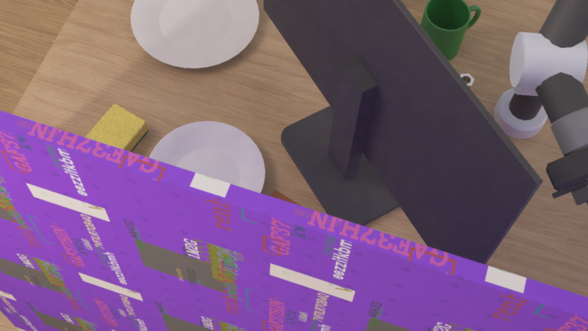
the monitor at (399,128) range from camera = 1.11m.
greater camera distance (the mug at (448,20), the spot at pixel (49,181)) = The mug at (448,20).
the spot at pixel (526,133) camera depth = 1.38m.
the spot at pixel (255,22) camera range = 1.48m.
the spot at pixel (196,326) depth estimate = 1.22m.
farther one between the spot at pixel (146,11) and the spot at pixel (216,230) = The spot at pixel (146,11).
the spot at pixel (249,18) range from camera = 1.49m.
